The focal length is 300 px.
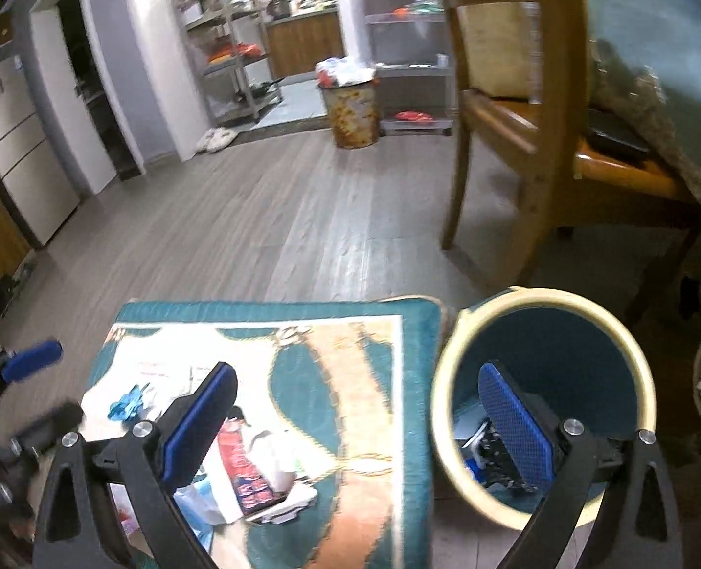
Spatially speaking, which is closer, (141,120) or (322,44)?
(141,120)

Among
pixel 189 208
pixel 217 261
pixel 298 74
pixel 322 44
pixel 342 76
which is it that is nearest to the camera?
pixel 217 261

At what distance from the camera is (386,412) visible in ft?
0.89

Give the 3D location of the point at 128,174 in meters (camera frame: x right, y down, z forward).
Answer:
(-1.748, -0.858, 1.766)

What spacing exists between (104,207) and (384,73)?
188.9 centimetres

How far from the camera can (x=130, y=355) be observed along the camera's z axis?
0.36 meters

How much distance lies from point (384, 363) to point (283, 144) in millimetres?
1366

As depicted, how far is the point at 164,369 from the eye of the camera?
0.34 meters

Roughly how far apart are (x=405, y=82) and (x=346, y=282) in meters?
1.02

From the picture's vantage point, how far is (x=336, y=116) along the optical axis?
1083mm

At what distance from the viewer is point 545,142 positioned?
0.21 metres

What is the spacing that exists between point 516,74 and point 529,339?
0.36 meters

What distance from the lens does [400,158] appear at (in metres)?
1.08

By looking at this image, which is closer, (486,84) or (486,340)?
(486,340)

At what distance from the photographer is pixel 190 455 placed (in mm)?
68

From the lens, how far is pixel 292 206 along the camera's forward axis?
0.96 m

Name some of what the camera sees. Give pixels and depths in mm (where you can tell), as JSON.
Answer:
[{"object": "mat", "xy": [352, 383], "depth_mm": 298}, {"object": "teal bin", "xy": [542, 398]}]

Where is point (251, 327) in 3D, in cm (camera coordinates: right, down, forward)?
(-12.6, 5.4, 36.6)
